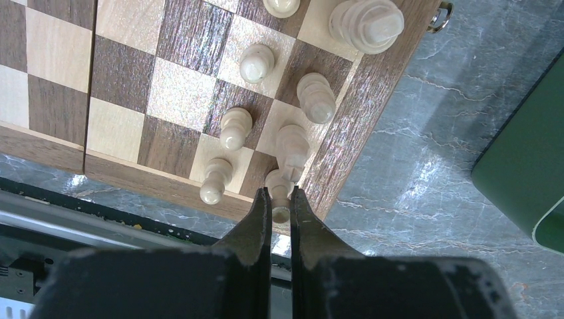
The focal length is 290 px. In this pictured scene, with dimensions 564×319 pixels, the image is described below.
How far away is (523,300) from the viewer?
256mm

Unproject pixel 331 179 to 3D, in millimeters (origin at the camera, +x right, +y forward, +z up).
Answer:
(26, 169, -11)

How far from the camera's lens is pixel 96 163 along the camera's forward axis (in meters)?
0.160

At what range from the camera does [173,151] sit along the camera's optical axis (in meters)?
0.158

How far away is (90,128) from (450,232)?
25.1 cm

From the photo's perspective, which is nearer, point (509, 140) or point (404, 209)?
point (509, 140)

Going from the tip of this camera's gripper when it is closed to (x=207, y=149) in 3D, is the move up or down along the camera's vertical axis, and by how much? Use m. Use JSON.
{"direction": "up", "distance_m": 0.024}

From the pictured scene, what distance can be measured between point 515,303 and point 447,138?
0.191 metres

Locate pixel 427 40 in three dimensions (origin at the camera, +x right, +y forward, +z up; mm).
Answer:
(78, 158, 67)

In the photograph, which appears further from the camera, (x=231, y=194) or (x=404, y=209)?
(x=404, y=209)

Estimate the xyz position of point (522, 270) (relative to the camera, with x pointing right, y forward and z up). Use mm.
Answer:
(199, 239, -93)

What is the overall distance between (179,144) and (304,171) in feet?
0.233

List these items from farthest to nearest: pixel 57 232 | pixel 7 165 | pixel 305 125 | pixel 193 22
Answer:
pixel 57 232 → pixel 7 165 → pixel 305 125 → pixel 193 22

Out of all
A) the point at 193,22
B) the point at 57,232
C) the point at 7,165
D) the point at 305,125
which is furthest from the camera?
the point at 57,232

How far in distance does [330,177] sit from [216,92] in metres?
0.079

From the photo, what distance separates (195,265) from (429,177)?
0.648ft

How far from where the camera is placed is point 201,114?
149 millimetres

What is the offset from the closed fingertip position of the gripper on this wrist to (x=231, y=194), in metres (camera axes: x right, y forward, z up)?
(-0.031, 0.022, -0.002)

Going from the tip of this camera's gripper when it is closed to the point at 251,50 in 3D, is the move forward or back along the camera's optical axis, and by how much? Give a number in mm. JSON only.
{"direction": "back", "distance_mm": 18}

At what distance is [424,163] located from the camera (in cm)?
19.3

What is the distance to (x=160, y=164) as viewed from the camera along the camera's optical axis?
16.2 cm

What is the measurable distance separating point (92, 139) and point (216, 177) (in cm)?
7.2

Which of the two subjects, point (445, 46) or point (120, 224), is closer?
point (445, 46)

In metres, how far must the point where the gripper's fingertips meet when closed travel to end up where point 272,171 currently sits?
0.019

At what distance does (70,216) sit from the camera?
0.222 metres

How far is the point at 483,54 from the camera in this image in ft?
0.531

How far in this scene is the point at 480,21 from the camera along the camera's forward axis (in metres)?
0.154
